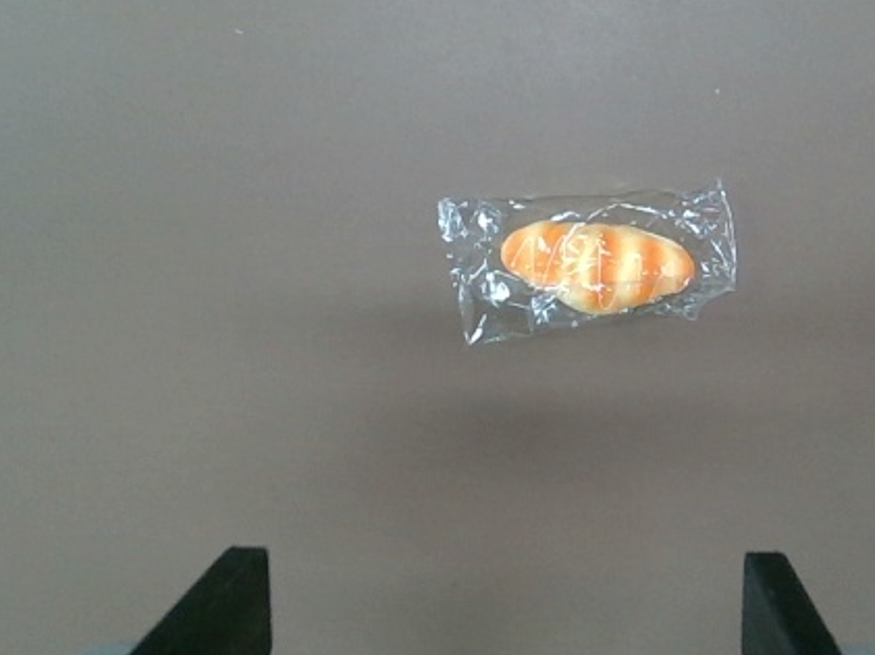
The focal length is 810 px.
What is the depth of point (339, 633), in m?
0.650
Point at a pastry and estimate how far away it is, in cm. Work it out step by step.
Position in the image: (591, 265)
Edge pixels: (503, 265), (694, 273)
Apparent size = √((694 - 503)² + (273 - 265)²) = 191 px
Physical size ≈ 13.9 cm
Distance = focal length × physical size / apparent size = 810 × 13.9 / 191 = 58.9 cm
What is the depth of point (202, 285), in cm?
60.2
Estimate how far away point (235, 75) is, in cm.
57.5
